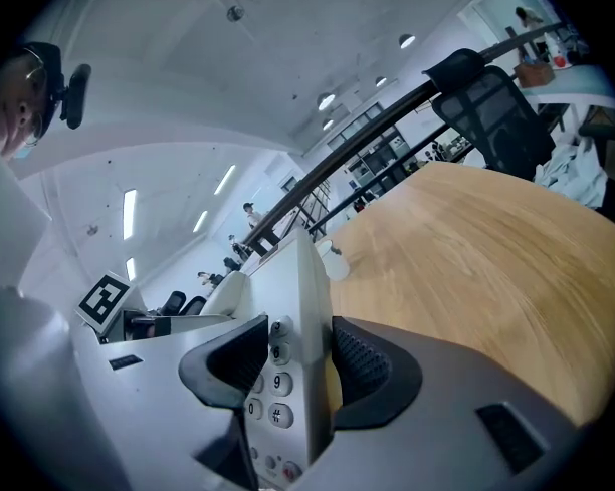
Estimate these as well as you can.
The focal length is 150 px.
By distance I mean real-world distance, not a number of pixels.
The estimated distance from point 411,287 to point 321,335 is 22 cm.
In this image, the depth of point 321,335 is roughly 9 cm.
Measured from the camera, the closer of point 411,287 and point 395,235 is point 411,287.
